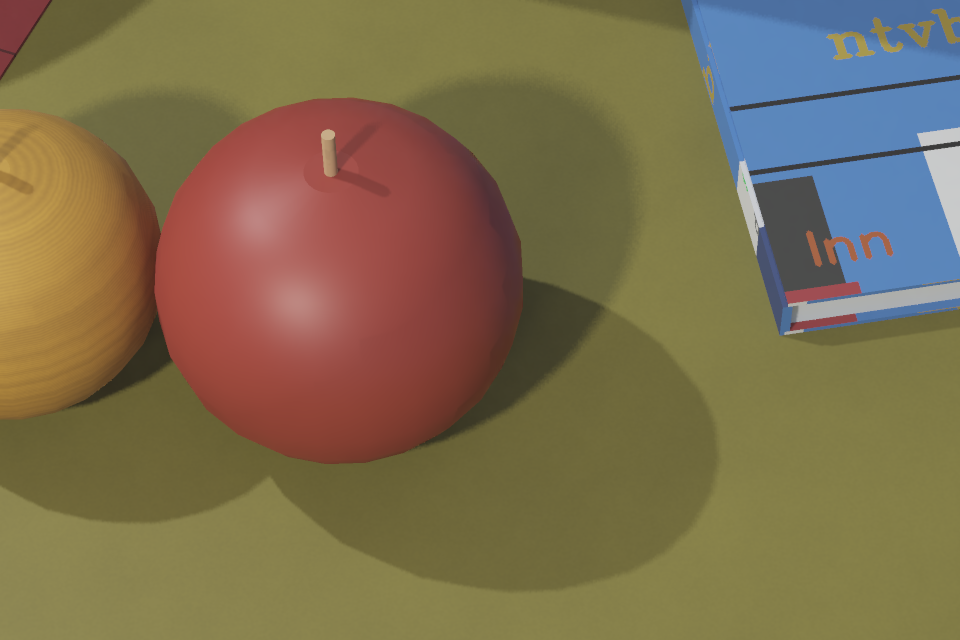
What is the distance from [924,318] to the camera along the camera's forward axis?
590 mm

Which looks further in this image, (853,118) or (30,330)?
(853,118)

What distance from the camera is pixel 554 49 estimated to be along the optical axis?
635mm

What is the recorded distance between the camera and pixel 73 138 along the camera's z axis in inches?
21.85

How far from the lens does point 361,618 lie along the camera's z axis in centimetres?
54.9

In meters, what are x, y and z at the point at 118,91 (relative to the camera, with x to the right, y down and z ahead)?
(-0.078, -0.049, 0.629)

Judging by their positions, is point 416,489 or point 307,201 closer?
point 307,201

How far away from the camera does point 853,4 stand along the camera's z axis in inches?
24.73

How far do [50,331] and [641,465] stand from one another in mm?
117

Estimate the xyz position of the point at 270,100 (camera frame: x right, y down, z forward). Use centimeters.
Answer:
(-4.5, -4.7, 62.7)

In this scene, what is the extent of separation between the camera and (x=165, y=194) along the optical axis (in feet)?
2.008

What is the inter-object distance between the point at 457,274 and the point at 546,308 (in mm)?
65

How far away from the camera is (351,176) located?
1.740 feet

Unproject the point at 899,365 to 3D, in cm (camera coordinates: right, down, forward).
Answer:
(8.3, 0.9, 58.3)

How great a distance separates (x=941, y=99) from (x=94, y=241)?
0.183 metres

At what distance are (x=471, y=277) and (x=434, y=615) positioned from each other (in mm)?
66

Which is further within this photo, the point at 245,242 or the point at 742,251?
the point at 742,251

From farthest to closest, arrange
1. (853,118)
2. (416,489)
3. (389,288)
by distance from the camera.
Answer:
(853,118), (416,489), (389,288)

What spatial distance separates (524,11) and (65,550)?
0.541 ft

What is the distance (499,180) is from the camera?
61.3cm

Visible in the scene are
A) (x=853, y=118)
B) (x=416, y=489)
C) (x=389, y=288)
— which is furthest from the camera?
(x=853, y=118)

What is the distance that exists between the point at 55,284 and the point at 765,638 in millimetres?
147

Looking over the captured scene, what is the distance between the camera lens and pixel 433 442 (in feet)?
1.881
